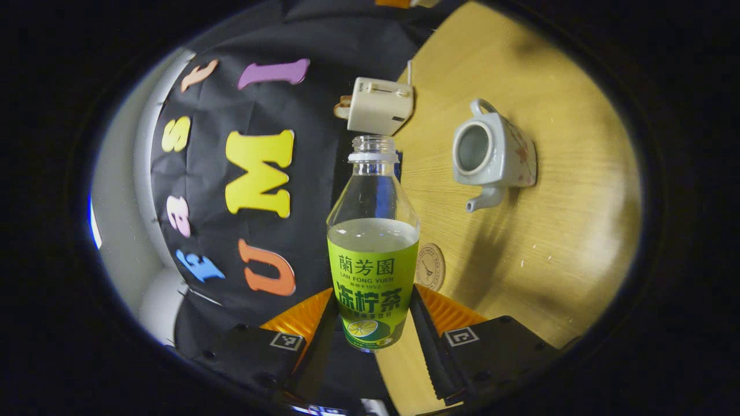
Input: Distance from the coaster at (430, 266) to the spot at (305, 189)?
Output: 47.3 centimeters
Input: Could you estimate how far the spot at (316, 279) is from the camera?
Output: 68.0 centimeters
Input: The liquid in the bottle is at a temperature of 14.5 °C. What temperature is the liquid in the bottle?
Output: 14.5 °C
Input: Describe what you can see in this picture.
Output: Your gripper is holding a clear bottle with a green label over a wooden surface with a lidless teapot, a white toaster and a round disc on it, next to a black cloth with colourful letters.
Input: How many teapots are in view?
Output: There is one teapot.
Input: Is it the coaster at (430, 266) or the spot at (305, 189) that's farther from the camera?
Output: The spot at (305, 189)
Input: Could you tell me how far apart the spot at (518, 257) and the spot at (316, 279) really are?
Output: 70.8 centimeters
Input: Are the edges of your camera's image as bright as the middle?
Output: No, the image fades to black around its edges.
